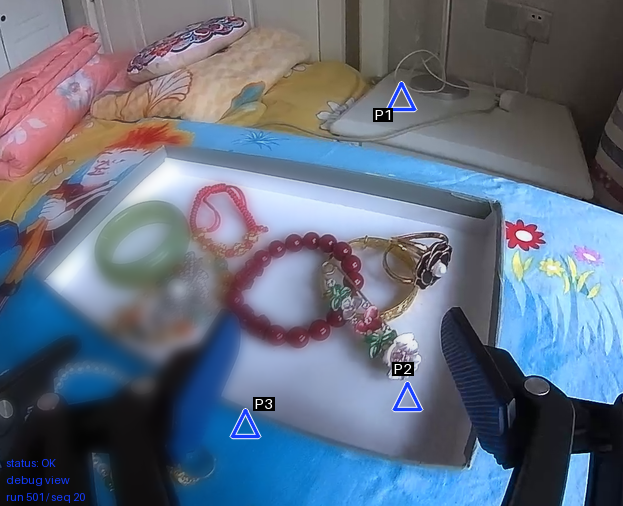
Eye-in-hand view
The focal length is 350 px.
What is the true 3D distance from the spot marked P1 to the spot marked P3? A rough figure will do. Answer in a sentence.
The spot marked P1 and the spot marked P3 sit about 75cm from each other.
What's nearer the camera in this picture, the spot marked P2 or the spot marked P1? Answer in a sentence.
Depth-wise, of the spot marked P2 and the spot marked P1, the nearer is the spot marked P2.
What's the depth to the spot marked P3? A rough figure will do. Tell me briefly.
The depth at the spot marked P3 is 16cm.
